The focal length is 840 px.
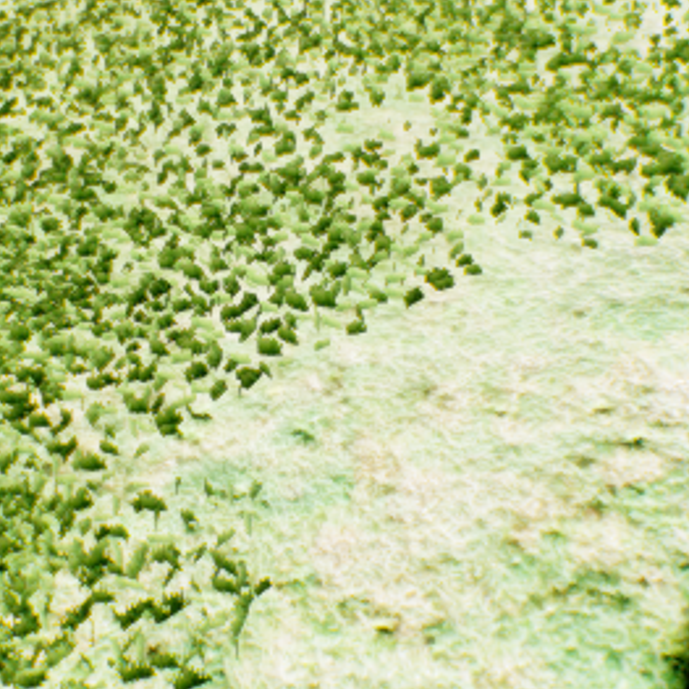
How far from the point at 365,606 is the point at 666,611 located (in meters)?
0.87

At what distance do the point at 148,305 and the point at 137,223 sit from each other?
0.83 metres

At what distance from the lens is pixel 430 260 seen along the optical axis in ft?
13.2

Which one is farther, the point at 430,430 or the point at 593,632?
the point at 430,430

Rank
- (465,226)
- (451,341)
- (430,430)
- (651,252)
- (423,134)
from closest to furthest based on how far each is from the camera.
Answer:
(430,430), (451,341), (651,252), (465,226), (423,134)

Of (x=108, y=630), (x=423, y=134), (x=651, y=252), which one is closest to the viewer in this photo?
(x=108, y=630)

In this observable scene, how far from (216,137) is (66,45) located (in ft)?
8.94

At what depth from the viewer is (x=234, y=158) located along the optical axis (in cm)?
507

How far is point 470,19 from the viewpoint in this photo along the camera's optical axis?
6095 millimetres

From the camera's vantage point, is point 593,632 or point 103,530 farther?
point 103,530

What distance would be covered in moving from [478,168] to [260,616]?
2.79 meters

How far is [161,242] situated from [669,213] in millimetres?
2521

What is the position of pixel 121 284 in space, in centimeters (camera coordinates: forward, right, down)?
(419, -115, -32)

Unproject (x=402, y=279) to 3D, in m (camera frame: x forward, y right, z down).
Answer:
(3.87, 0.25, -0.31)

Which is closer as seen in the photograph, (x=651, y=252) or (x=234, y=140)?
(x=651, y=252)

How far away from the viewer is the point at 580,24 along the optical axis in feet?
19.1

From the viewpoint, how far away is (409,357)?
11.6 ft

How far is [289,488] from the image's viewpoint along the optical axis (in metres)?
3.10

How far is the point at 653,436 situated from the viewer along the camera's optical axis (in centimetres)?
309

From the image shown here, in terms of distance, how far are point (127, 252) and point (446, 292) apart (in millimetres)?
1773

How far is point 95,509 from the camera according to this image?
10.3 ft

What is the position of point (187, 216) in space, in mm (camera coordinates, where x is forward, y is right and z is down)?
(4513, -876, -717)

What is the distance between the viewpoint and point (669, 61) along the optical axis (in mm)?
5197
